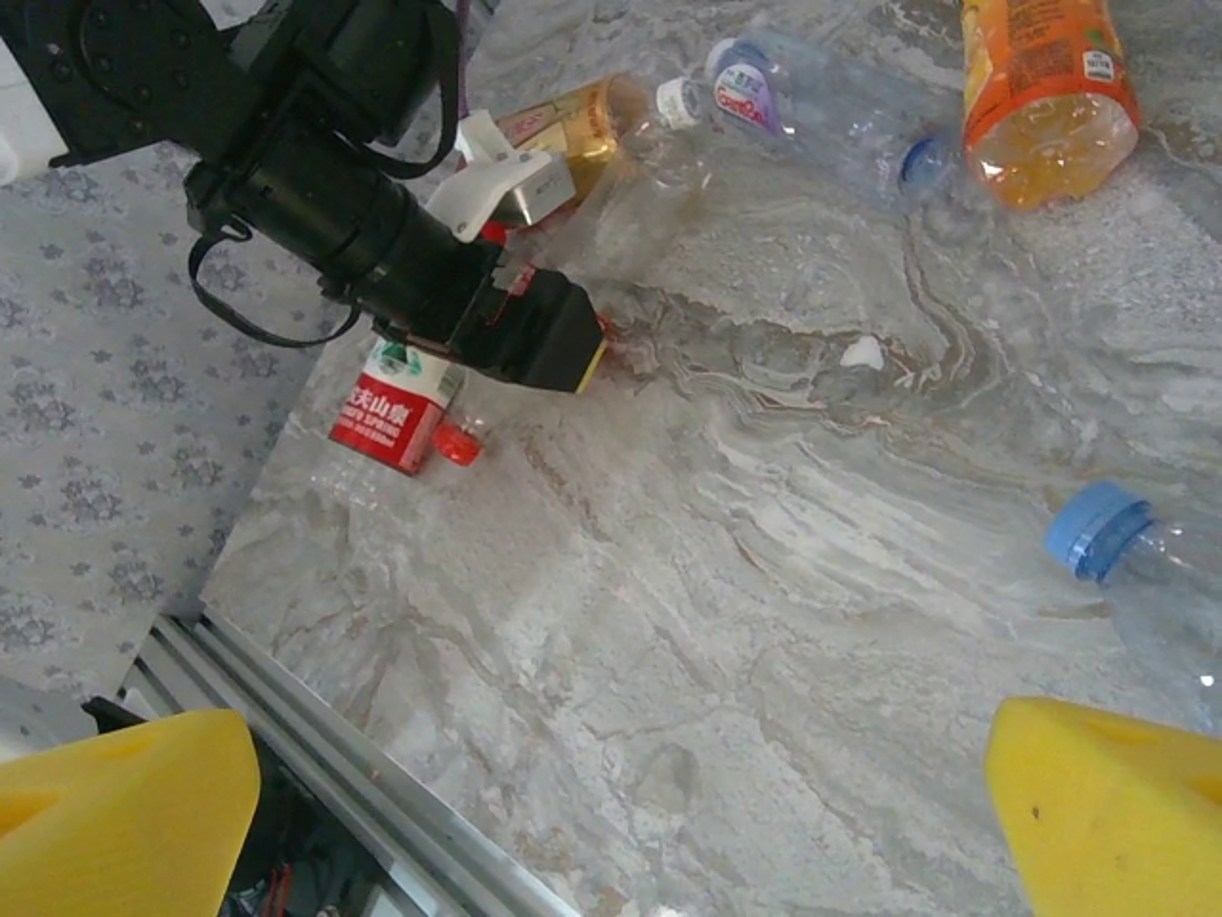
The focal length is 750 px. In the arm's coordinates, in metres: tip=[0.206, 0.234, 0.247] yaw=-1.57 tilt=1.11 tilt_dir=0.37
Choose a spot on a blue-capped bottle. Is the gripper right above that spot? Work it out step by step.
Blue-capped bottle: pixel (1156, 564)
Where the gripper would land: (1015, 840)
Gap right in the picture ~ 0.069 m
Gap up in the picture ~ 0.083 m
Picture right, in the arm's axes = (cos(yaw), sin(yaw)) = (cos(-1.57), sin(-1.57)) = (0.001, -1.000)
Picture up, in the arm's axes = (-sin(yaw), cos(yaw)) = (1.000, 0.001)
Move = gap right * picture right + gap up * picture up = 0.069 * (0.001, -1.000) + 0.083 * (1.000, 0.001) = (0.083, -0.069) m
New position = tip + move = (0.206, 0.234) + (0.083, -0.069) = (0.289, 0.165) m
Length of the move = sqrt(0.083**2 + (-0.069)**2) = 0.108 m
Lined up (within 0.02 m)? 0.108 >= 0.02, so no
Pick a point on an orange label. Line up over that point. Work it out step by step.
Orange label: pixel (1033, 48)
Where the gripper would land: (1015, 840)
Gap right in the picture ~ 0.097 m
Gap up in the picture ~ 0.275 m
Picture right, in the arm's axes = (cos(yaw), sin(yaw)) = (cos(-1.57), sin(-1.57)) = (0.001, -1.000)
Picture up, in the arm's axes = (-sin(yaw), cos(yaw)) = (1.000, 0.001)
Move = gap right * picture right + gap up * picture up = 0.097 * (0.001, -1.000) + 0.275 * (1.000, 0.001) = (0.275, -0.097) m
New position = tip + move = (0.206, 0.234) + (0.275, -0.097) = (0.481, 0.137) m
Length of the move = sqrt(0.275**2 + (-0.097)**2) = 0.292 m
Lined up before moving (within 0.02 m)? 0.292 >= 0.02, so no
